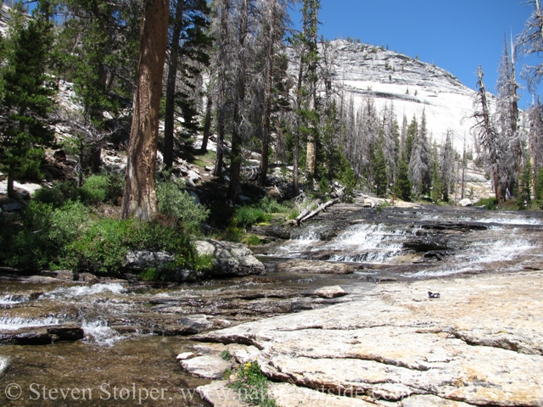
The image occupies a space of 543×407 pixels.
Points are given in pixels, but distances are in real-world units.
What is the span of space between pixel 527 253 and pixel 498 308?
869 centimetres

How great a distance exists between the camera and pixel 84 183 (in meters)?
14.5

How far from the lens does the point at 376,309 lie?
18.3 ft

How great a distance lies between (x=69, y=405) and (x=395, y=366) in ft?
10.5

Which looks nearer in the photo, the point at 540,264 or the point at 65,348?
the point at 65,348

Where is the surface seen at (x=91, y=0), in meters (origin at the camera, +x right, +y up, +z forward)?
(-7.39, 8.33, 15.22)

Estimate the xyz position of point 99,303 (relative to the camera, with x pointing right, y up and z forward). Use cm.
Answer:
(-316, -183, 682)

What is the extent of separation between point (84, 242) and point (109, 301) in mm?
3107

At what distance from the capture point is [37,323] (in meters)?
5.64

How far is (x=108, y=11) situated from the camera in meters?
16.2

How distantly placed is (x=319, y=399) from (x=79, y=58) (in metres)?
15.2

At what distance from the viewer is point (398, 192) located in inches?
2050

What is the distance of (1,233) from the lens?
9.68 metres

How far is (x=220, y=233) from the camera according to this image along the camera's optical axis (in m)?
16.0

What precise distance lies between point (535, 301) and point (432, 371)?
256cm

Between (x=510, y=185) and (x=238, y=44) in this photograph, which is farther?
(x=510, y=185)

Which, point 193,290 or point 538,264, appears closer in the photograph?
point 193,290

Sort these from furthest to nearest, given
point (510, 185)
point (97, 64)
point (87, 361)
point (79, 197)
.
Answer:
point (510, 185)
point (97, 64)
point (79, 197)
point (87, 361)

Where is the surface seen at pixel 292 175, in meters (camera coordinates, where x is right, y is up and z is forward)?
(1.55, 2.06, 27.69)

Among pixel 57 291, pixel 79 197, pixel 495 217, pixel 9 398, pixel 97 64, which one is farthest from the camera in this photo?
pixel 495 217

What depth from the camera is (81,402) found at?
12.1 feet

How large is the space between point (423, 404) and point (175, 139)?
57.9 feet

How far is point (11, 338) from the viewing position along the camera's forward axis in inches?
196
